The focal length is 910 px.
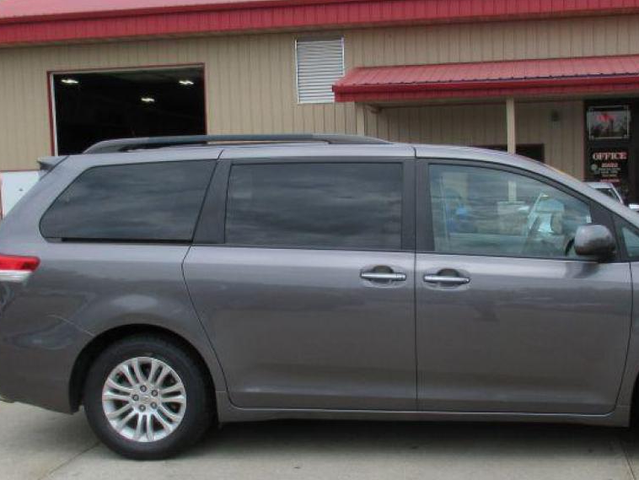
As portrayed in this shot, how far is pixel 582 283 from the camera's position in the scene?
470 cm

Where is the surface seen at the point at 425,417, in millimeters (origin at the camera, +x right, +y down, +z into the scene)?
(581, 978, 4958)

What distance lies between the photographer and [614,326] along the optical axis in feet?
15.3

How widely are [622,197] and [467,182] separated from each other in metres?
14.3

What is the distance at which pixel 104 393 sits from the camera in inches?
206

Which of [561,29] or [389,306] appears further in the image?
[561,29]

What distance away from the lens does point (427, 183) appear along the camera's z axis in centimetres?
501

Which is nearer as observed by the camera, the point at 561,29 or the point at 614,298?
the point at 614,298

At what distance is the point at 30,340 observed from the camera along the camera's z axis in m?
5.31

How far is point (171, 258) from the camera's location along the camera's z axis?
5154 mm

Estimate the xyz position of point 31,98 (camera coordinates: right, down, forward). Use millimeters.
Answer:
(-6169, -3045, 20420)

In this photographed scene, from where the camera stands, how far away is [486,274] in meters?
4.77

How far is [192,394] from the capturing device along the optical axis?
5133 mm

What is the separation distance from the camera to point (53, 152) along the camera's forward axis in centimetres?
2016

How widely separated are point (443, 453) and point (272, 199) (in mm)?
1739

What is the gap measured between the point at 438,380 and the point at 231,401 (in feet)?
3.82

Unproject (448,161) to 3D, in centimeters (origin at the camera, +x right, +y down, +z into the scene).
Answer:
(72, -44, 503)

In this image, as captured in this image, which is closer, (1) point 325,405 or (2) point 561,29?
(1) point 325,405

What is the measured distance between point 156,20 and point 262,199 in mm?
14804

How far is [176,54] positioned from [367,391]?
620 inches

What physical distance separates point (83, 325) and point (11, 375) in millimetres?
574
